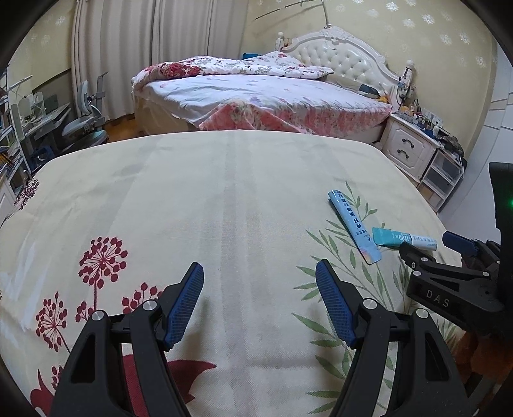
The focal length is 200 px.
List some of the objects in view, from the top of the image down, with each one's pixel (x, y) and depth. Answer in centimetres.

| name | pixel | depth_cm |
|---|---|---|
| floral blanket | [277, 63] | 176.6 |
| pillow | [357, 86] | 136.9 |
| bed | [232, 101] | 41.1 |
| floral blanket | [328, 121] | 78.0 |
| bed | [107, 227] | 15.2 |
| blue tube | [371, 254] | 16.2 |

